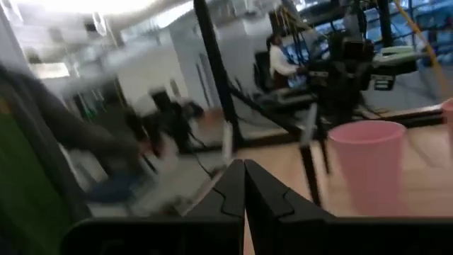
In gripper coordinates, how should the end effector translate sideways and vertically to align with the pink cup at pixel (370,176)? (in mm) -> Move 167 millimetres to the right and 95 millimetres down.
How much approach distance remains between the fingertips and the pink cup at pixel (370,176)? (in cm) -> 14.6 centimetres from the fingertips.
